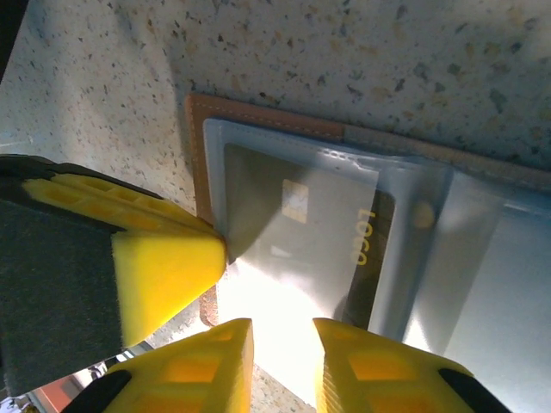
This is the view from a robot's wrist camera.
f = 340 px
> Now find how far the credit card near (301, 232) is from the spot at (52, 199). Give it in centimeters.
about 7.0 centimeters
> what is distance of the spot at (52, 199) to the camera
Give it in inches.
about 3.7 inches
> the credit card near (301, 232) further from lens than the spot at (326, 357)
yes
